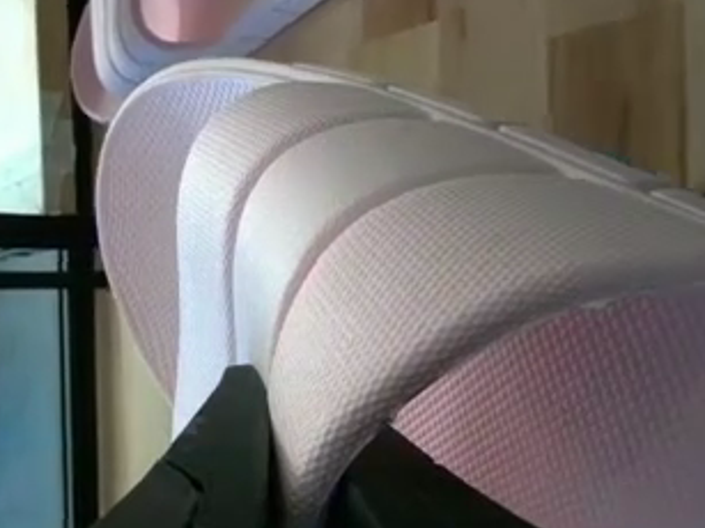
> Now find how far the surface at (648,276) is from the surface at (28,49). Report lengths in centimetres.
20.6 centimetres
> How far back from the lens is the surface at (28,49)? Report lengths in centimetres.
22.6 centimetres
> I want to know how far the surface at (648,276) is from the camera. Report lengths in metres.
0.088 metres
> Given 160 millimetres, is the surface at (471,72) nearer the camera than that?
No
